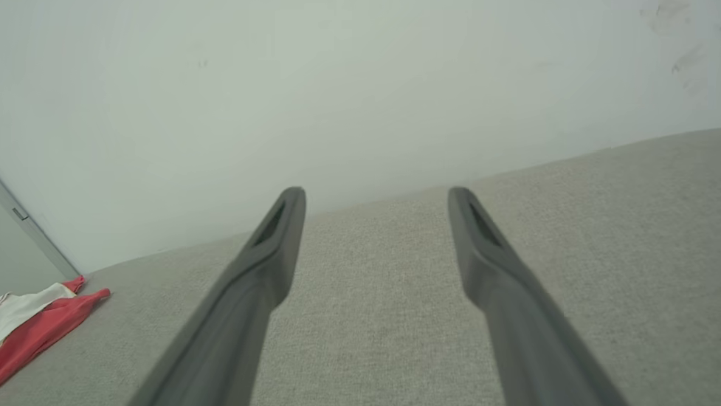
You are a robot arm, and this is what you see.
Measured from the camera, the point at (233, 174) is 73.6 cm away.
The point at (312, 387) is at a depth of 26.8 cm.
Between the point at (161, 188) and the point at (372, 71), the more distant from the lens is the point at (161, 188).
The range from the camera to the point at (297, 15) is 56.5 cm.
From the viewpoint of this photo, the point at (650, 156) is 37.2 cm away.
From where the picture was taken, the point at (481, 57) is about 54.9 cm away.
